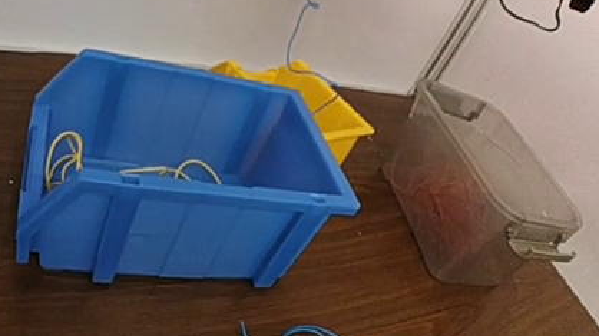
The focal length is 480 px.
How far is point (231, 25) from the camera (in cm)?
66.8
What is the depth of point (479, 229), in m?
0.435
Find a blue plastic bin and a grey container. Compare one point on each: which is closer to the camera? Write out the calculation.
Blue plastic bin: pixel (106, 223), depth ~ 30.0 cm
Grey container: pixel (485, 209), depth ~ 42.4 cm
Depths: 30.0 < 42.4
Closer to the camera: blue plastic bin
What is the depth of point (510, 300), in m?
0.513
